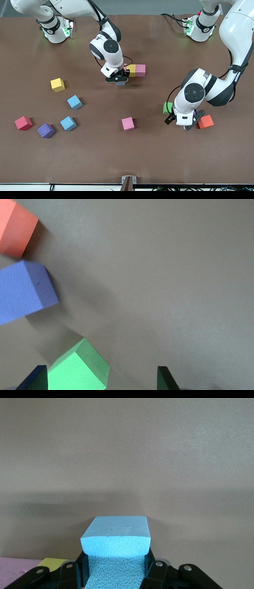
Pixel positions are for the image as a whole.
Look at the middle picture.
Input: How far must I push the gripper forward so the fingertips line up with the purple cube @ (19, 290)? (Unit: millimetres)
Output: About 64 mm.
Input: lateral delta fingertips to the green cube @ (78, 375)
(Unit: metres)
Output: About 0.03 m to the left.
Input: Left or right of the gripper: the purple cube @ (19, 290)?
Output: Hmm, left.
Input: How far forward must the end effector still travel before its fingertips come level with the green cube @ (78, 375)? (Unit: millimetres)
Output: 65 mm forward.
